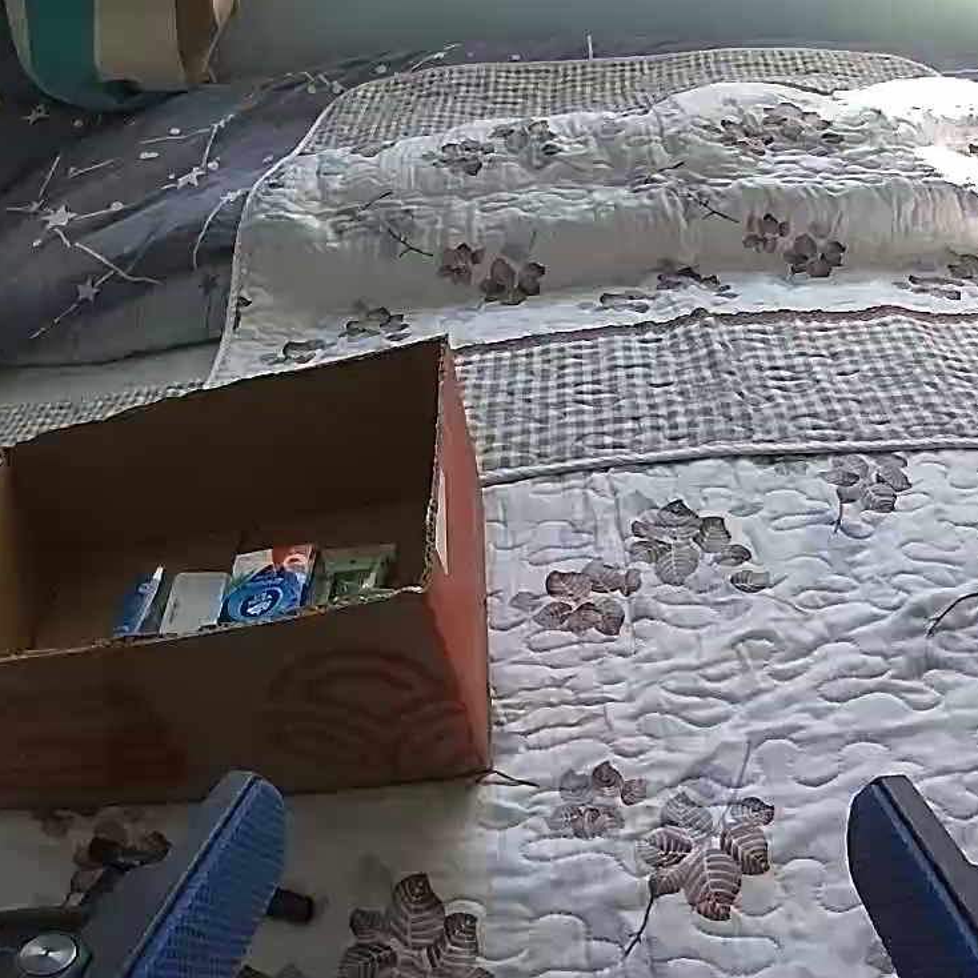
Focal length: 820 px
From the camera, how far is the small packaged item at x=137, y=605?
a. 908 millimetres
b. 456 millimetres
b
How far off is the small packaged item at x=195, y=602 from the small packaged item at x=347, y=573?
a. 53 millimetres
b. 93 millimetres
b
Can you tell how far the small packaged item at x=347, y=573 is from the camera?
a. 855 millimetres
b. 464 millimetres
b
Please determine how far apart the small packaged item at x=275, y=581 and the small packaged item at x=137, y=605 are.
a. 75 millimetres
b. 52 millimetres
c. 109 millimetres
c
